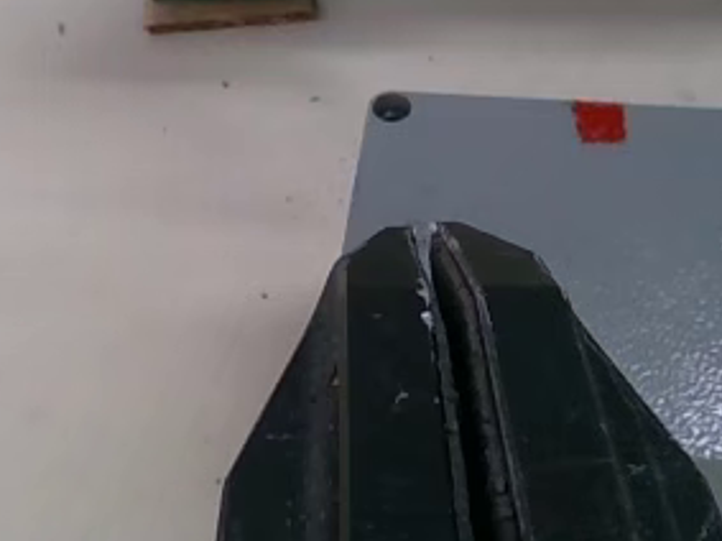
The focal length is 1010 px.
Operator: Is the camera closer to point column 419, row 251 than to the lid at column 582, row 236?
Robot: Yes.
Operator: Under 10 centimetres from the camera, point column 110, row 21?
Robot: No.
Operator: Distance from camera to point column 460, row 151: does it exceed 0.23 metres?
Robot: No.
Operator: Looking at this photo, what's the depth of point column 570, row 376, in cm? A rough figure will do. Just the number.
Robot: 7
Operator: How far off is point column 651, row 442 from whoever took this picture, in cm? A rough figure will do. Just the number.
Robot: 7
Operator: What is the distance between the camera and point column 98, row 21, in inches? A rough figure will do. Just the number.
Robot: 11
